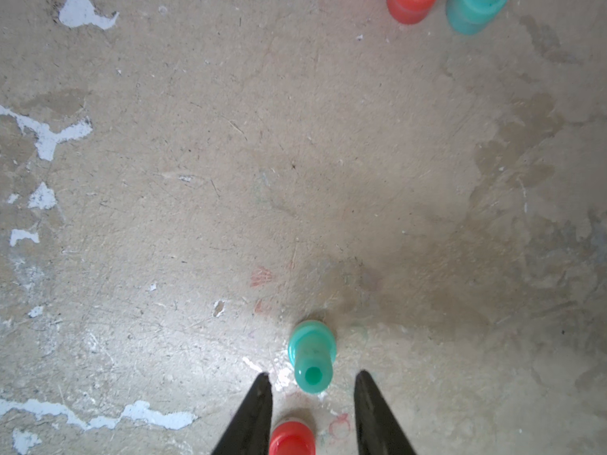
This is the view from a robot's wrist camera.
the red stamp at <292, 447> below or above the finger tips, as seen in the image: below
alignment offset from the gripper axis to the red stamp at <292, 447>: left: 0.01 m; down: 0.06 m
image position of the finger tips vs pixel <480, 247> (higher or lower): lower
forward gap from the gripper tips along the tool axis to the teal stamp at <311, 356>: 0.02 m
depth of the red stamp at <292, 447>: 0.14 m
